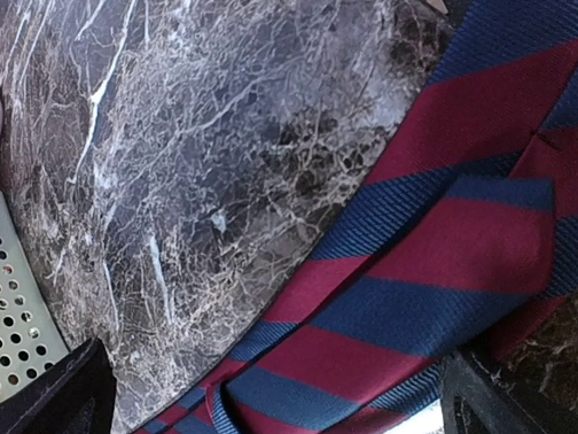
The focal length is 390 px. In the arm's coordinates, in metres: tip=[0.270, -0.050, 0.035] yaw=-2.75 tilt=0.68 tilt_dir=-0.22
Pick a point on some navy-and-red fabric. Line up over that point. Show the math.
Navy-and-red fabric: at (509, 183)
Spot straight below the gripper: (313, 336)
Error right in the image ≈ 0.049 m
Error up in the image ≈ 0.049 m
Image right, in the arm's axes = (cos(yaw), sin(yaw)) = (cos(-2.75), sin(-2.75)) = (-0.924, -0.382)
Image up, in the arm's axes = (-sin(yaw), cos(yaw)) = (0.382, -0.924)
Move = error right × image right + error up × image up = 0.049 × (-0.924, -0.382) + 0.049 × (0.382, -0.924) = (-0.027, -0.064) m
Target = tip + move = (0.270, -0.050) + (-0.027, -0.064) = (0.243, -0.114) m
Distance to move = √((-0.027)² + (-0.064)²) = 0.069 m
Lined up before the move (within 0.02 m)? 0.069 ≥ 0.02, so no
